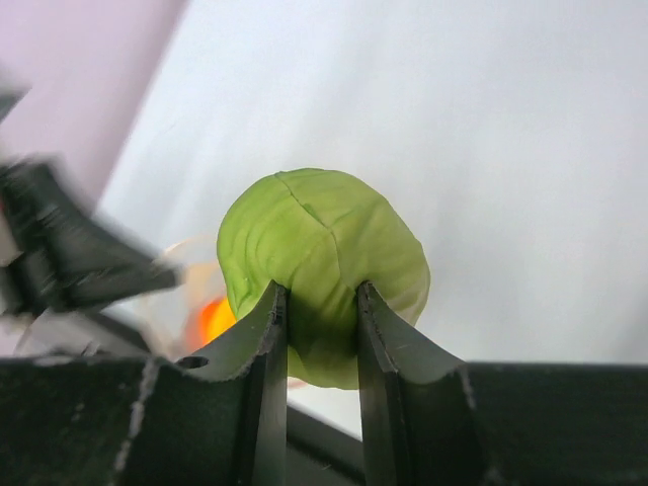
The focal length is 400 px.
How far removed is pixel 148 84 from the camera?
77.5 centimetres

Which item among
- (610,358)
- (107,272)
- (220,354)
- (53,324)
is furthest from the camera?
(53,324)

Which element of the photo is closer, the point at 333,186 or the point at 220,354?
the point at 220,354

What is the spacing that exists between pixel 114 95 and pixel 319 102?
422mm

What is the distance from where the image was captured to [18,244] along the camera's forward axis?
0.778ft

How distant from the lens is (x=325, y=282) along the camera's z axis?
13.0cm

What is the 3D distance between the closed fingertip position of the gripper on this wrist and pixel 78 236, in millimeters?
198

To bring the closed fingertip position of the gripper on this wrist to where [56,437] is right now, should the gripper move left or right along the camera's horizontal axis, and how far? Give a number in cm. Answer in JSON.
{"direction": "left", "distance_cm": 2.0}

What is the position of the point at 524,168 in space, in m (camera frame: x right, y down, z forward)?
(0.212, -0.083, 0.424)

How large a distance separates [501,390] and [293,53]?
0.665 m

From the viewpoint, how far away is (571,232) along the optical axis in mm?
390

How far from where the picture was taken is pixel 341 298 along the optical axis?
13.1 centimetres

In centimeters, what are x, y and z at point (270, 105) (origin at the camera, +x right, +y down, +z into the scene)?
(-8.9, -21.5, 60.8)

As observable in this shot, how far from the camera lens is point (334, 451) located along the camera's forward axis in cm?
43.3

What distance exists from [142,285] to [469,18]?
49.3cm

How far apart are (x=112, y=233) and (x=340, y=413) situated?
1.005ft

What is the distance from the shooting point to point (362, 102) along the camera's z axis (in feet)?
1.756

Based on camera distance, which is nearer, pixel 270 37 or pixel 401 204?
pixel 401 204

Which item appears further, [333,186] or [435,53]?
[435,53]

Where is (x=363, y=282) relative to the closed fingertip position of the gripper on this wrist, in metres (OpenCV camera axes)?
(0.014, -0.004, -0.009)

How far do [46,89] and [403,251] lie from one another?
73.7 cm

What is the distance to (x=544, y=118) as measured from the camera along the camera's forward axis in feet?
1.401

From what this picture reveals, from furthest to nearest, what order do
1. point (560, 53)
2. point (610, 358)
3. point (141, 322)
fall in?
point (141, 322) > point (560, 53) > point (610, 358)

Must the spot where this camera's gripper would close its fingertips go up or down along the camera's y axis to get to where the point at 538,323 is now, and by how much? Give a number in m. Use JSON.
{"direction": "down", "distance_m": 0.059}

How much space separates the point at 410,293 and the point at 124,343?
58.6 cm

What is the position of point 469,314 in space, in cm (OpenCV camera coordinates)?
(14.6, 7.1, 41.1)

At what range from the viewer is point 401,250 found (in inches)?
5.74
